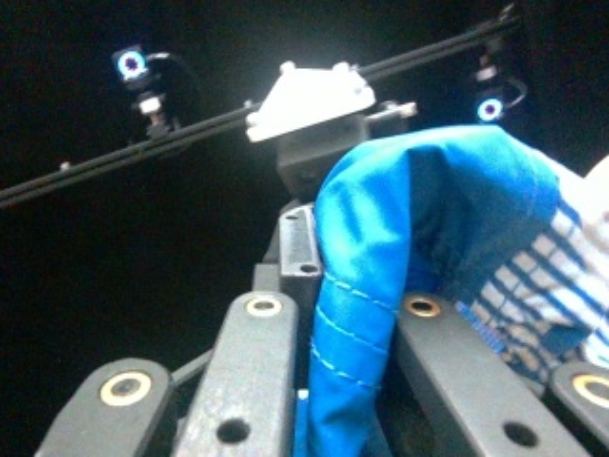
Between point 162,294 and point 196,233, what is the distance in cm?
21.7

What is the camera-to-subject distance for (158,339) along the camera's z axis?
1.229 metres

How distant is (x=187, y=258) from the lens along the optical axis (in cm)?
115.5

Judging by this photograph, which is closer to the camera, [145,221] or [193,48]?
[193,48]

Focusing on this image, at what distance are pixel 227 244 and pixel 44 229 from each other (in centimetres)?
48.9

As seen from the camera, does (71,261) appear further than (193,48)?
Yes

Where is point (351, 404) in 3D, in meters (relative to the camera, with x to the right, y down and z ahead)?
(0.008, 0.030, 0.071)

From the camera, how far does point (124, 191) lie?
106.1 cm

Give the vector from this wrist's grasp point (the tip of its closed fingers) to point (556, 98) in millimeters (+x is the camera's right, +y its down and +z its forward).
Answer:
(563, -302, 847)

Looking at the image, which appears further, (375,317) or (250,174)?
(250,174)

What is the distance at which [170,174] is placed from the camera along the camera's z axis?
106.4cm

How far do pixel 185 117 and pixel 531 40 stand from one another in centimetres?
79.3

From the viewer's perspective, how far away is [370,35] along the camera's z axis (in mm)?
1006

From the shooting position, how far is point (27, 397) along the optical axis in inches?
48.46

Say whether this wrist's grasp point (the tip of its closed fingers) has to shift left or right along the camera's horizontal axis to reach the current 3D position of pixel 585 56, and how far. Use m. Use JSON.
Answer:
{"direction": "right", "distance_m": 0.613}

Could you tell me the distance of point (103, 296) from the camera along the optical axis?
1156 mm

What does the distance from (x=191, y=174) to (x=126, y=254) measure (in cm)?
29.7

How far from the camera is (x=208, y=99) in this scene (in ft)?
3.261

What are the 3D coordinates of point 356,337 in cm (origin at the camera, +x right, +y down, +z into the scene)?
(0.9, 1.9, 7.1)

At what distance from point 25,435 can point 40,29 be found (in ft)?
4.025

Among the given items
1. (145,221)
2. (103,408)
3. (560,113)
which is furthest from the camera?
(145,221)

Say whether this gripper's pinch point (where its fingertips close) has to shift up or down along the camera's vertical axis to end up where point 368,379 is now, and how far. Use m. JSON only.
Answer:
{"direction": "down", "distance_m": 0.018}

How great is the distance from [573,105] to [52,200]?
129.0 cm

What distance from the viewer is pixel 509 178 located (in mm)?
77

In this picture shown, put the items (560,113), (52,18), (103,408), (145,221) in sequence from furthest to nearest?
1. (145,221)
2. (560,113)
3. (52,18)
4. (103,408)

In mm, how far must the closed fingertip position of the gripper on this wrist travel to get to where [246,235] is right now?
1060

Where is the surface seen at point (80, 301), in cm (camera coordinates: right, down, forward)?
(-64.7, 21.2, 115.2)
